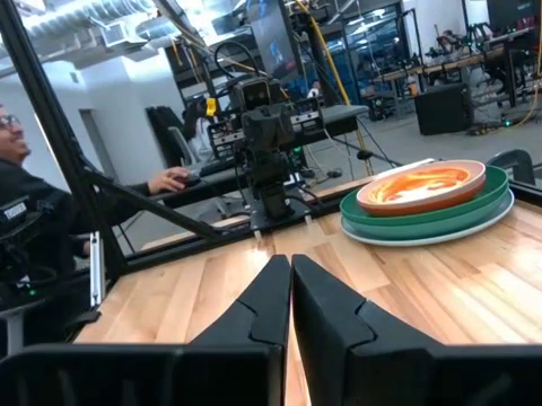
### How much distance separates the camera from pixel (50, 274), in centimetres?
Around 80cm.

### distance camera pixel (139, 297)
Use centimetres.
Depth: 62cm.

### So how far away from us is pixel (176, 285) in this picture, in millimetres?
620mm, roughly.

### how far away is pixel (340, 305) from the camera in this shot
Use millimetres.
Close to 73mm.

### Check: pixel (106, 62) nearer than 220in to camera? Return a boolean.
true

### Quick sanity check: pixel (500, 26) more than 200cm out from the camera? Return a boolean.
true

